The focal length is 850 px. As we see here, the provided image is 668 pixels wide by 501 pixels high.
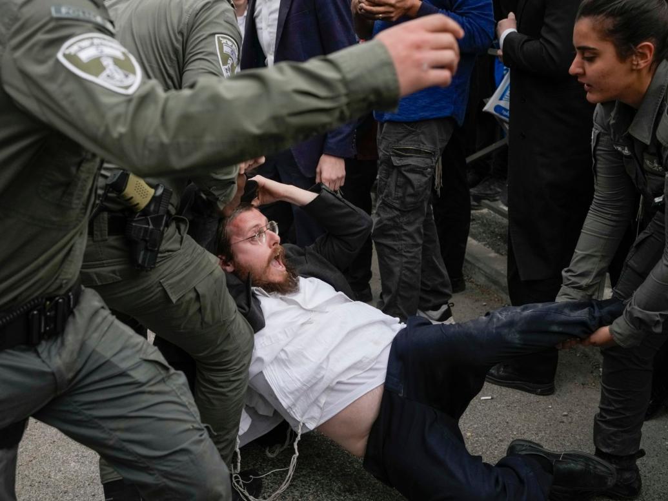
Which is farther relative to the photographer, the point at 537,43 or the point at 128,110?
the point at 537,43

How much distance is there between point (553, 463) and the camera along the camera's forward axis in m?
2.91

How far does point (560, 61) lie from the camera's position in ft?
11.2

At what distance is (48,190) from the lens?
69.8 inches

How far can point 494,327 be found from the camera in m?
2.77

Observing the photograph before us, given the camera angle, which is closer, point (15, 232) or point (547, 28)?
point (15, 232)

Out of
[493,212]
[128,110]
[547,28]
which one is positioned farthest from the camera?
[493,212]

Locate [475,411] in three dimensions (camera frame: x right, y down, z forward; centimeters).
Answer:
(59, 68, 358)

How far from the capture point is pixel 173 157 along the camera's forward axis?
1492 mm

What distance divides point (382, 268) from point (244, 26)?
1349mm

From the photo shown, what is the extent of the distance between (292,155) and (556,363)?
1.53 metres

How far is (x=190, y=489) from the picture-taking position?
2.02 meters

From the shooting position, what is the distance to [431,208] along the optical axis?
4240mm

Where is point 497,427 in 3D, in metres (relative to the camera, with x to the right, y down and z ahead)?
(0.66, 0.72, 3.45)

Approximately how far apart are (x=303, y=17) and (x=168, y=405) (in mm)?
2370

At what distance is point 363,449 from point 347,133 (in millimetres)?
1615

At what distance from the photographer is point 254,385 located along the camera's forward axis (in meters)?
2.97

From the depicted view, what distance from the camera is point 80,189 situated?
1.84 meters

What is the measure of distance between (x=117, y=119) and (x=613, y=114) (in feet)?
6.04

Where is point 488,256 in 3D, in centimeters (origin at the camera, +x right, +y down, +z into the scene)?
(94, 4, 519)

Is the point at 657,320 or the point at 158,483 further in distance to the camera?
the point at 657,320

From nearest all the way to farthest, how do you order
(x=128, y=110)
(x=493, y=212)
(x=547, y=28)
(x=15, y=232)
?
(x=128, y=110) → (x=15, y=232) → (x=547, y=28) → (x=493, y=212)

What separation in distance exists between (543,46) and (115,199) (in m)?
1.91
